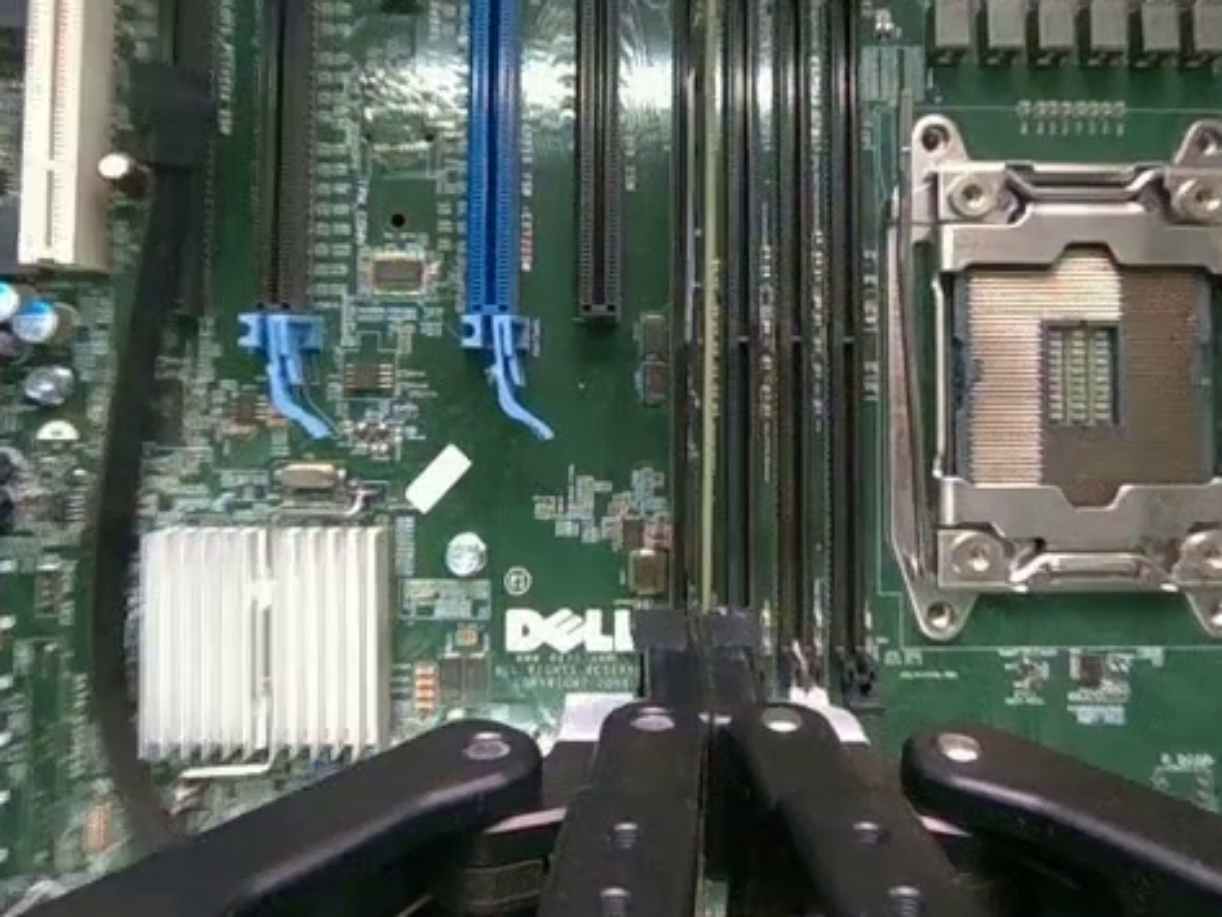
I'm wondering whether the silver heatsink is less wide than 6 cm.
=> Yes.
Quick one: depth of the socket? Measure in centimeters. Number only.
=> 20.2
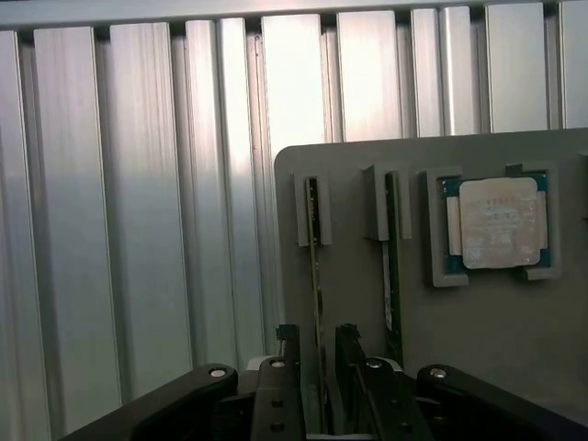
I'm wondering whether the square silver processor chip is less wide than 5.2 cm.
=> Yes.
Quick one: depth of the square silver processor chip? Measure in centimeters. Number only.
=> 17.3
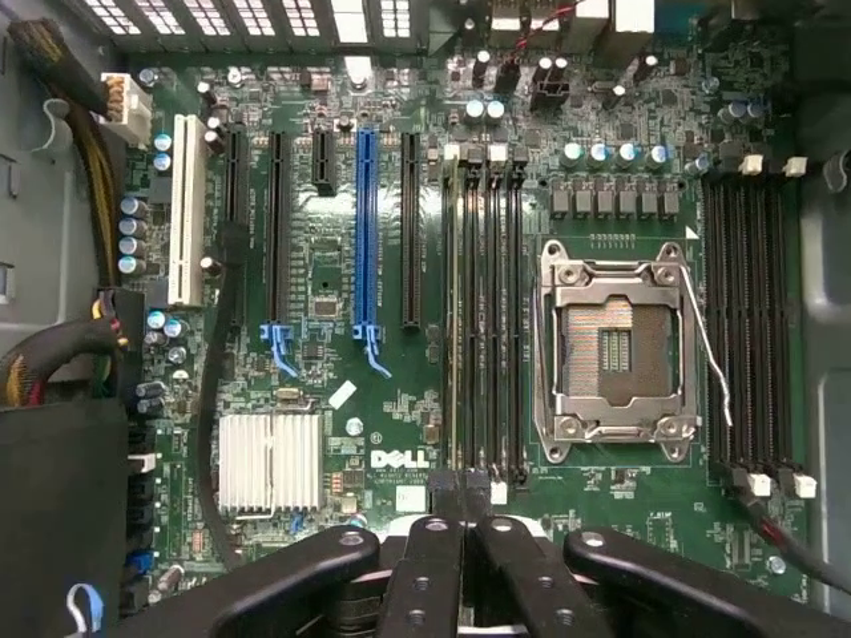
Quick one: depth of the socket? Measure in centimeters. Number only.
=> 24.4
